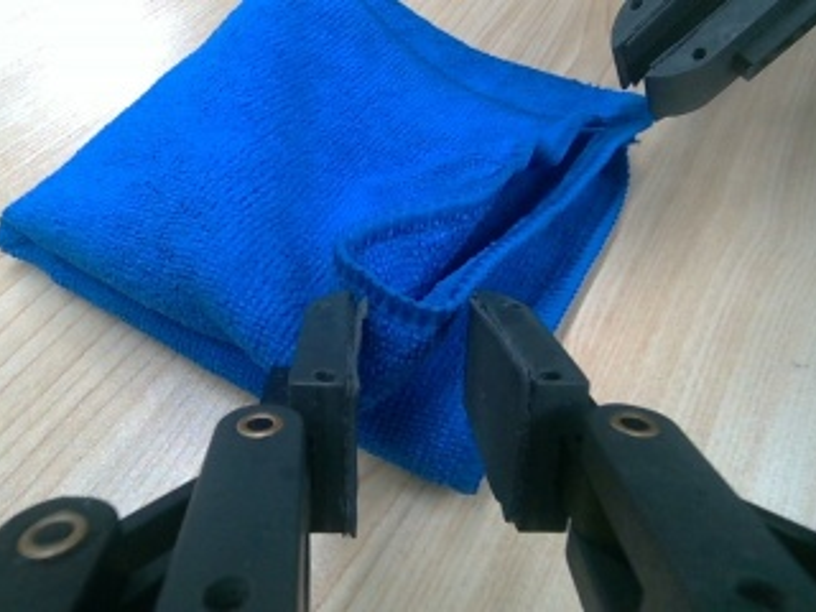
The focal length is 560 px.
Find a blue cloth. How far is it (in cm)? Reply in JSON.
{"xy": [345, 156], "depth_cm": 17.1}
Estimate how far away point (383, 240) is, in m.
0.132
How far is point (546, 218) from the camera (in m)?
0.158
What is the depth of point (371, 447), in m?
0.126
